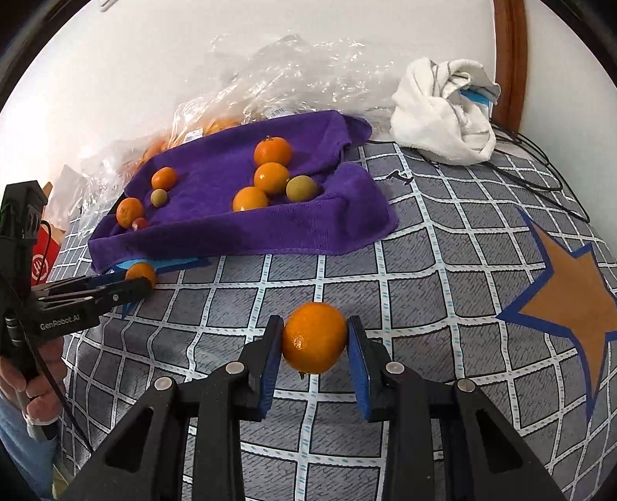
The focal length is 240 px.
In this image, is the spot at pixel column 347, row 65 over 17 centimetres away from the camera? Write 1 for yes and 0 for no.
1

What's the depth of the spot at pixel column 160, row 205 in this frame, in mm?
271

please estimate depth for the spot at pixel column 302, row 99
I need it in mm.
331

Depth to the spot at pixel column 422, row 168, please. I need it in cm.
22.6

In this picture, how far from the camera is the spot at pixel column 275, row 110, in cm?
33.1

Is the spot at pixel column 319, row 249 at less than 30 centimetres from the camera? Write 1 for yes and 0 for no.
1

